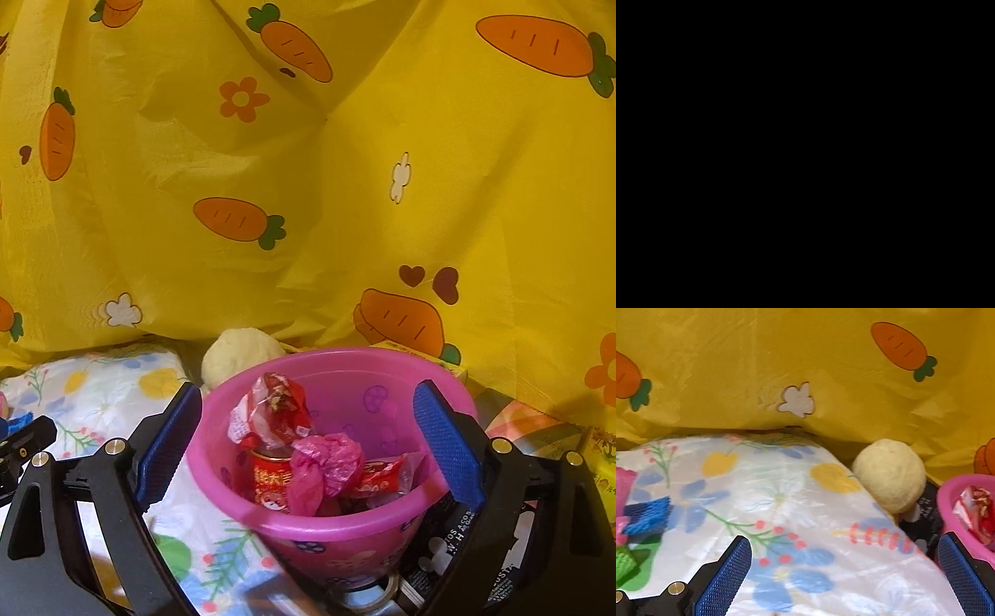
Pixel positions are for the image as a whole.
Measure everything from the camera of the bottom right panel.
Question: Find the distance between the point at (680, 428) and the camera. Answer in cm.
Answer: That's 41.2 cm.

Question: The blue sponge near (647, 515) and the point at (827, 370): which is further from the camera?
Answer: My answer is the point at (827, 370).

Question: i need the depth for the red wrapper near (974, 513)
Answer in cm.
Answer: It's roughly 24.3 cm from the lens.

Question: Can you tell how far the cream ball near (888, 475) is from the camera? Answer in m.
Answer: I'd estimate 0.403 m.

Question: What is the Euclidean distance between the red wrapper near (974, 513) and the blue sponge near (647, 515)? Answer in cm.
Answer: Best guess: 41.0 cm.

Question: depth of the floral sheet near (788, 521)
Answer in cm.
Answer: It's about 29.1 cm away.

